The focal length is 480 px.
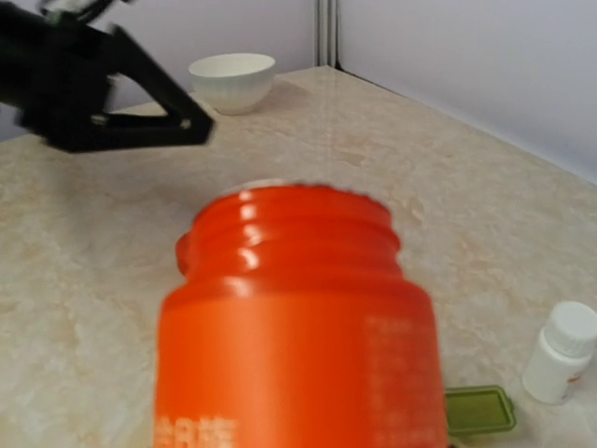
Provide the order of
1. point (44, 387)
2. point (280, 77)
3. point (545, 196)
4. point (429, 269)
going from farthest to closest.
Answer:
point (280, 77) → point (545, 196) → point (429, 269) → point (44, 387)

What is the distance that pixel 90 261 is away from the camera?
0.381 m

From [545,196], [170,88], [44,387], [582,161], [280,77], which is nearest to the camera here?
[170,88]

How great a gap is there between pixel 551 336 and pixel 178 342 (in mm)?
236

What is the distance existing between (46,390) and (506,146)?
1.764ft

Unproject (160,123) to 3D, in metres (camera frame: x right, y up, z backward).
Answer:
(-0.072, 0.054, -0.250)

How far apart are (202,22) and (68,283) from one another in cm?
54.2

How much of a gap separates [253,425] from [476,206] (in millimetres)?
420

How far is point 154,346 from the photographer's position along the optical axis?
30.4cm

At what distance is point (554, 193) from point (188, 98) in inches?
15.23

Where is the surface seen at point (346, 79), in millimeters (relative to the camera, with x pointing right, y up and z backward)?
(88, 240, -770)

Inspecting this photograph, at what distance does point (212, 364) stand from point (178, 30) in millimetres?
762

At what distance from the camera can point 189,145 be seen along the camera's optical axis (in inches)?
10.05

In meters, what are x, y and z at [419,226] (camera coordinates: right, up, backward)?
(0.111, -0.002, -0.412)

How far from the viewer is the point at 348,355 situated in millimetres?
62

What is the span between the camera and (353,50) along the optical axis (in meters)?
0.834

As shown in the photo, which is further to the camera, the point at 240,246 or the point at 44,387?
the point at 44,387

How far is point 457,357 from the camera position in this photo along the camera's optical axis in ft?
0.950

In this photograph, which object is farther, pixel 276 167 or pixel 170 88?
pixel 276 167

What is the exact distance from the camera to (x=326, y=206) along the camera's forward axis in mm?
77

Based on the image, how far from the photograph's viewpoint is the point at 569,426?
240 mm

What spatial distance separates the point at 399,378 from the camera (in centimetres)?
6.4
